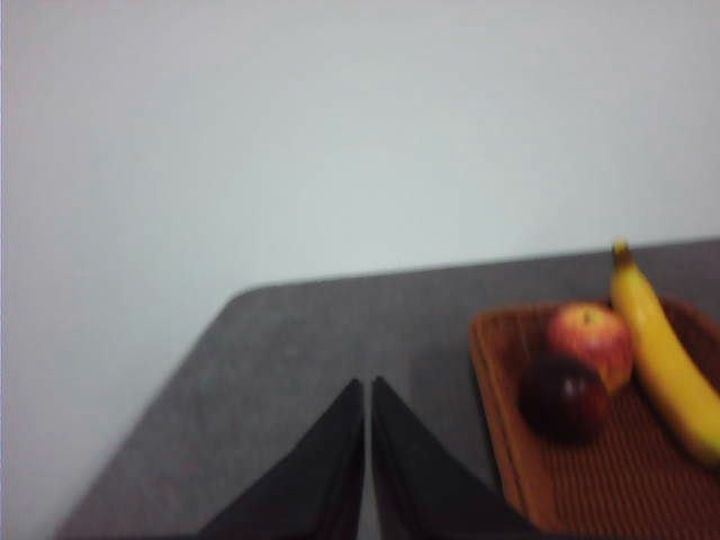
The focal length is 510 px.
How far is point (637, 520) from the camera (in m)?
0.318
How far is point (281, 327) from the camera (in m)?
0.666
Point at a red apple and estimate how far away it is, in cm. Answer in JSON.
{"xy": [586, 331], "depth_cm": 40.4}
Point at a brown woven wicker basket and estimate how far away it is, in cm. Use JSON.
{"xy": [631, 483], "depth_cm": 34.5}
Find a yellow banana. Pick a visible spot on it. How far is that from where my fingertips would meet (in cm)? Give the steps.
Where the fingertips would meet: pixel (372, 393), depth ≈ 12.3 cm
Yellow banana: pixel (678, 388), depth ≈ 37.0 cm
Forward = object depth − fingertip depth = 37.0 − 12.3 = 24.7 cm
Right of the fingertips ≈ 22.3 cm
Down from the fingertips ≈ 5.5 cm
Straight-line distance = √(forward² + right² + down²) = √(24.7² + 22.3² + 5.5²) = 33.7 cm
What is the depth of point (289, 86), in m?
0.678
